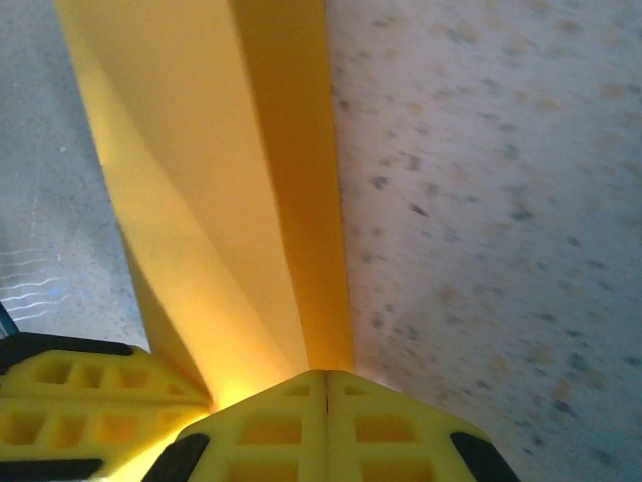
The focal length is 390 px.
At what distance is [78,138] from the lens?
0.749 ft

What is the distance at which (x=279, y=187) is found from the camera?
100mm

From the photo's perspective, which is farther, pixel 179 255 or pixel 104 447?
pixel 179 255

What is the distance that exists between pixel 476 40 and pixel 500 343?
58mm

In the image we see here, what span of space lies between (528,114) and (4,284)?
0.618 m

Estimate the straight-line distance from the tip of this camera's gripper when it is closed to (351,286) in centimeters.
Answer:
2.6

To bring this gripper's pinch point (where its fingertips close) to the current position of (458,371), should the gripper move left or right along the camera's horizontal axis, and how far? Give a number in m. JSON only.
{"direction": "right", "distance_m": 0.028}

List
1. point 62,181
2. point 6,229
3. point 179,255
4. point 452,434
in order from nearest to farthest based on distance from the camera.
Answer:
1. point 452,434
2. point 179,255
3. point 62,181
4. point 6,229

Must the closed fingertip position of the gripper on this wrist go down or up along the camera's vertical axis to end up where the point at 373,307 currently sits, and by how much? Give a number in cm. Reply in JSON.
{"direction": "up", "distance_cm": 1.9}

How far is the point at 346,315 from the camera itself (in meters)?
0.105

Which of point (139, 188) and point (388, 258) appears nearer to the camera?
point (388, 258)

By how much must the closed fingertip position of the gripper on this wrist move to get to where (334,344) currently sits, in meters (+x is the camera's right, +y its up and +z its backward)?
(0.002, 0.008, -0.012)

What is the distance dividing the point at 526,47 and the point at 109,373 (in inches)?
5.73

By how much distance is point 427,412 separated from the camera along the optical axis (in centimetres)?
7.0

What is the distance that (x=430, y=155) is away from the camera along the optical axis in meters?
0.082

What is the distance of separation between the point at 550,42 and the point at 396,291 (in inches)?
2.24

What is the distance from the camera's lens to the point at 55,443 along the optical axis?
106 millimetres

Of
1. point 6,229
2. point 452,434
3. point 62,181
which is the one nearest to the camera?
point 452,434

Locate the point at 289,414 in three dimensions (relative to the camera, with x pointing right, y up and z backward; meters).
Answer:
(-0.006, -0.031, -0.071)

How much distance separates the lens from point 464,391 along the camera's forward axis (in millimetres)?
85

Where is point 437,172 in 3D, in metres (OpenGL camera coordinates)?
(0.024, 0.015, -0.082)

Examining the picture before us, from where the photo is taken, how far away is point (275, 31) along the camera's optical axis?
0.304 ft

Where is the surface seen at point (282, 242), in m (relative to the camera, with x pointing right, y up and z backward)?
(-0.010, 0.001, -0.102)

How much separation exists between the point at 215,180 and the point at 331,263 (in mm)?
43

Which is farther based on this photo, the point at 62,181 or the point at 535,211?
the point at 62,181

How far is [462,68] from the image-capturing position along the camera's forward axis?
7.5cm

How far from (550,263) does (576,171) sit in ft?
0.054
